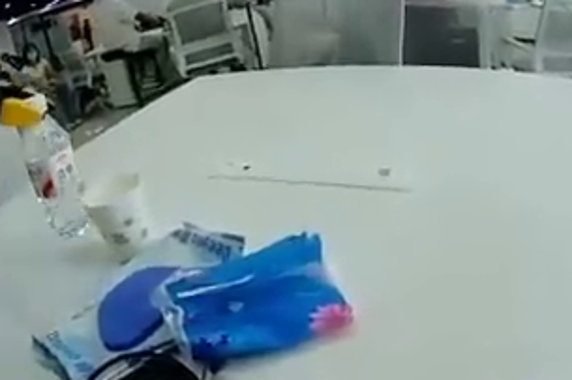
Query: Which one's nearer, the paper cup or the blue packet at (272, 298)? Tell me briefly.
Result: Should be the blue packet.
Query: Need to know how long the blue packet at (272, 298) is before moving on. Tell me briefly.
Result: 13.7 centimeters or so.
